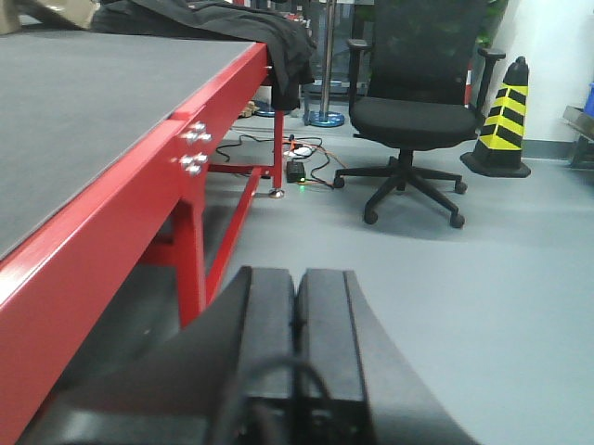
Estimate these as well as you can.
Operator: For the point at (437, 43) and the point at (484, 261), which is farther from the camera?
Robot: The point at (437, 43).
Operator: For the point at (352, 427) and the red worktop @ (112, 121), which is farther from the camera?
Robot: The red worktop @ (112, 121).
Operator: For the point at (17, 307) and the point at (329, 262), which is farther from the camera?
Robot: The point at (329, 262).
